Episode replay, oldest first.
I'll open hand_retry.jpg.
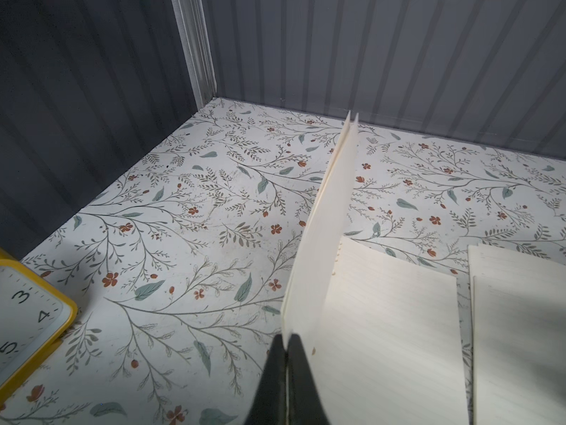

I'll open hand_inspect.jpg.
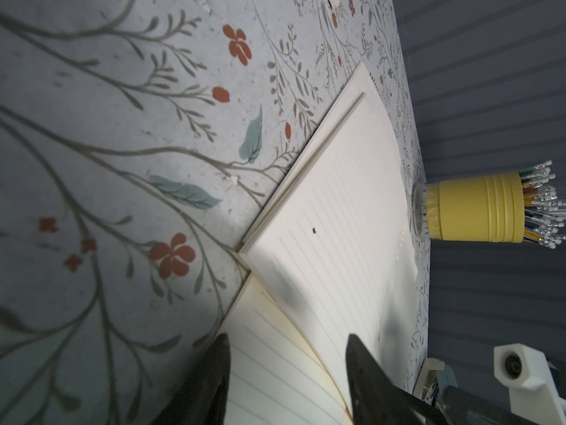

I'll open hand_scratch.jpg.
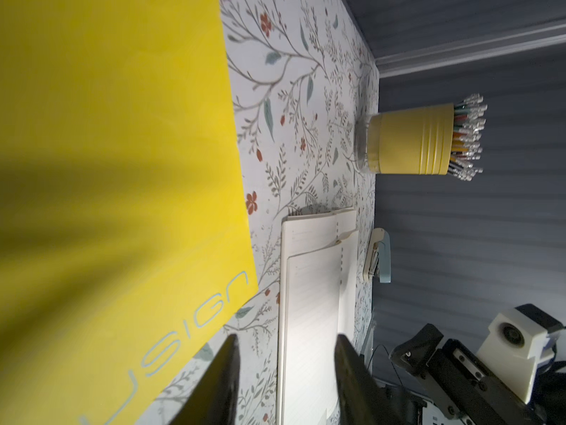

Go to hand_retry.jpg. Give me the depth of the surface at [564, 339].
~23.6 cm
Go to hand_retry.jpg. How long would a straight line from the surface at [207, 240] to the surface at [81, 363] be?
~16.5 cm
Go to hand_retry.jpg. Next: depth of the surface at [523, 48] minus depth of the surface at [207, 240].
~7.9 cm
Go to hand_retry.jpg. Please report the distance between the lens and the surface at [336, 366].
~22.9 cm
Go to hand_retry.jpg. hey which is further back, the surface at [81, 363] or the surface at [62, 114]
The surface at [62, 114]
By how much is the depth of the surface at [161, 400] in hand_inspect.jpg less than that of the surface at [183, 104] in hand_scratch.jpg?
3.5 cm
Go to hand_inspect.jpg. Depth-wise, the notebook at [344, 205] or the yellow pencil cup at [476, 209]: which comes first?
The notebook
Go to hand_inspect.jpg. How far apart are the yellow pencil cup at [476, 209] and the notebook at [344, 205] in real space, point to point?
~35.8 cm
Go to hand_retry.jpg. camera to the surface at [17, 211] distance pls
~32.9 cm
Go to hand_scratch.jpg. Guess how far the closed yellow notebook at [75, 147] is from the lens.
~8.1 cm
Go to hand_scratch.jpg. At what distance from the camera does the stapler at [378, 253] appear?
~64.9 cm
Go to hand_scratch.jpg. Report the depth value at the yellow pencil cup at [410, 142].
~40.8 cm
